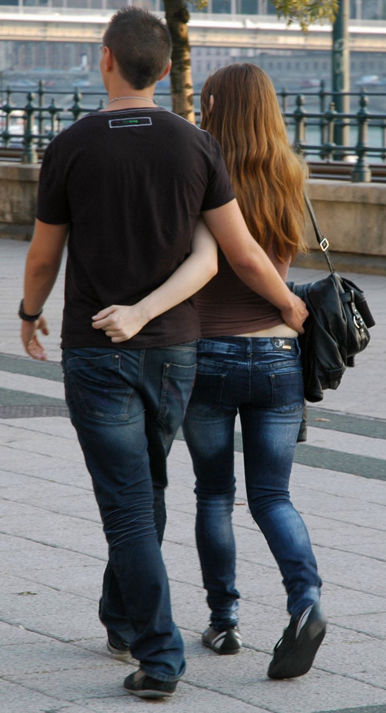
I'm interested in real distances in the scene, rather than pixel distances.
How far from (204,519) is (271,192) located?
3.35 ft

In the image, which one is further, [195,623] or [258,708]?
[195,623]

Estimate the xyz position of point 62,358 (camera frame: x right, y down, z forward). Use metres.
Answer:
(-0.34, 0.00, 5.80)

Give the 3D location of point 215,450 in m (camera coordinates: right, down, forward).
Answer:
(0.06, 0.26, 6.27)

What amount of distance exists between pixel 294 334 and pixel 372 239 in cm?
1860

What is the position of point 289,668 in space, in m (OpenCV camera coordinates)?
(0.26, 0.83, 5.98)

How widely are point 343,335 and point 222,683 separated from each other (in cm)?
102

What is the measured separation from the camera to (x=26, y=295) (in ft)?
19.6

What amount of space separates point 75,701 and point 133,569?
37 cm

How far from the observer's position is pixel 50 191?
5480 millimetres

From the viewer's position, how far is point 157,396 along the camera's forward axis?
18.6ft

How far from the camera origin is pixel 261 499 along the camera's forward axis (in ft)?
20.4

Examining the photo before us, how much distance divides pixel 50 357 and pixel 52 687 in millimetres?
10939

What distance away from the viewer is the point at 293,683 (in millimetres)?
6051

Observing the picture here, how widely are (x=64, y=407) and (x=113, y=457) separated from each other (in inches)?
308

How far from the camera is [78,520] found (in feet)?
29.4

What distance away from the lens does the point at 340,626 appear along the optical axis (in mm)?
6883

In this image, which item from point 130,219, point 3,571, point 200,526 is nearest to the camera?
point 130,219

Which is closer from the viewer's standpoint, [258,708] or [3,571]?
[258,708]

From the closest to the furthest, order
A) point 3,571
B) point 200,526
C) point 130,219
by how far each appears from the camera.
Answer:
point 130,219 → point 200,526 → point 3,571

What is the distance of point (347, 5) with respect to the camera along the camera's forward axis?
127ft

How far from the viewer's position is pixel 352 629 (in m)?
6.82

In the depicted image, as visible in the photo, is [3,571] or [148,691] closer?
[148,691]
